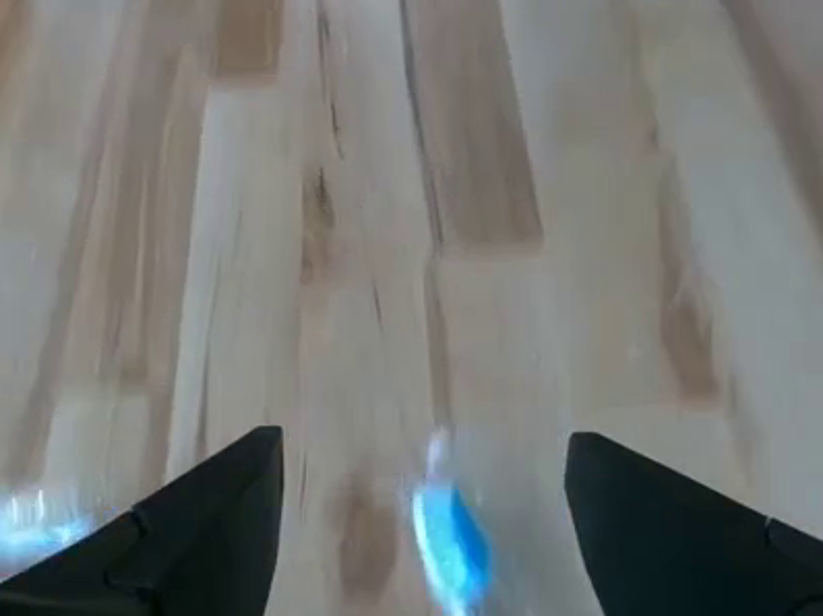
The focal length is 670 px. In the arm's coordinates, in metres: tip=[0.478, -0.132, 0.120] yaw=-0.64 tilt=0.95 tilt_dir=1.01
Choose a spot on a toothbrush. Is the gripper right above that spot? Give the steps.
Toothbrush: pixel (449, 536)
Spot straight below the gripper: (437, 611)
Gap right in the picture ≈ 0.004 m
Gap up in the picture ≈ 0.021 m
Picture right, in the arm's axes = (cos(yaw), sin(yaw)) = (cos(-0.64), sin(-0.64)) = (0.802, -0.597)
Picture up, in the arm's axes = (-sin(yaw), cos(yaw)) = (0.597, 0.802)
Move = gap right · picture right + gap up · picture up = 0.004 · (0.802, -0.597) + 0.021 · (0.597, 0.802) = (0.016, 0.014) m
New position = tip + move = (0.478, -0.132) + (0.016, 0.014) = (0.494, -0.118) m
Length of the move = √(0.016² + 0.014²) = 0.021 m
Lined up (within 0.02 m)? 0.021 ≥ 0.02, so no
